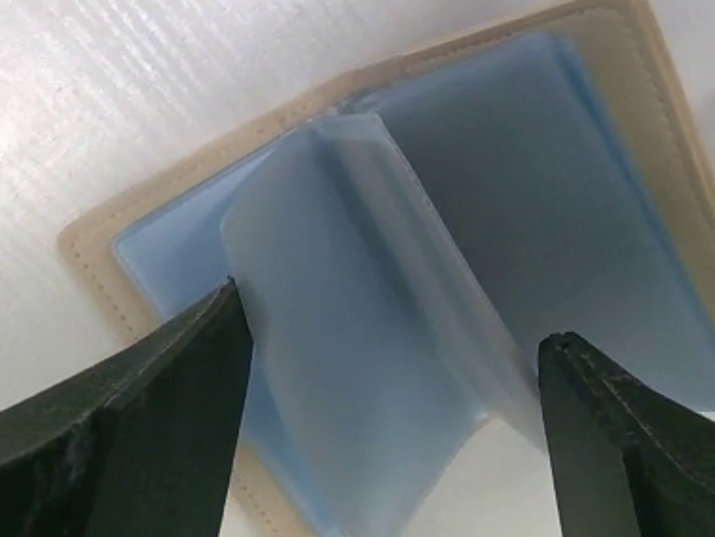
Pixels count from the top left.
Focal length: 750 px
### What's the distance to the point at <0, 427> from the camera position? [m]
In camera coordinates, the point at <0, 427> has a depth of 0.089 m.

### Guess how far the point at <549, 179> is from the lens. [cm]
Seen from the camera, the point at <549, 179> lies at a depth of 13.7 cm.

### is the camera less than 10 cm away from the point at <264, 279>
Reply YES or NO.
NO

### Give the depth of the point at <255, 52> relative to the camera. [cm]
The distance from the camera to the point at <255, 52> is 17.7 cm.

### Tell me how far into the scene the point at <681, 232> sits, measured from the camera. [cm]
The z-distance from the camera to the point at <681, 232> is 13.7 cm.

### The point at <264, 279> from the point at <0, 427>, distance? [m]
The point at <0, 427> lies at a distance from the point at <264, 279> of about 0.070 m.

